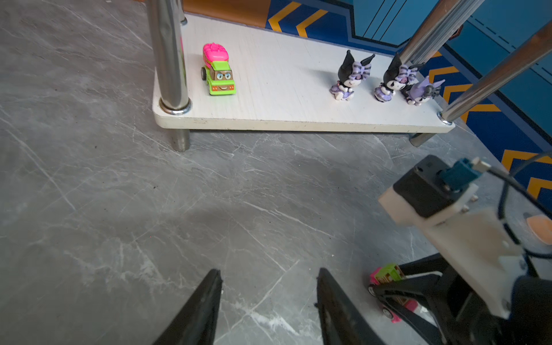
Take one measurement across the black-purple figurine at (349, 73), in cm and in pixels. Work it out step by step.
Physical size ≈ 3.7 cm
Edge pixels: (338, 69), (363, 80)
Apparent size = sqrt((363 - 338)^2 + (80 - 69)^2) = 27 px
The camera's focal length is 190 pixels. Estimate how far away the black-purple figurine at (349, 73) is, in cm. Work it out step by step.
Distance = focal length * physical size / apparent size = 190 * 3.7 / 27 = 26.0 cm
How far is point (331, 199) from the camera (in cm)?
27.9
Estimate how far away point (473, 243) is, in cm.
13.0
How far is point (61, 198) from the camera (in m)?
0.187
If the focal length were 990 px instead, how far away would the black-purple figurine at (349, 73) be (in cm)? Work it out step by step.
Distance = focal length * physical size / apparent size = 990 * 3.7 / 27 = 135.7 cm
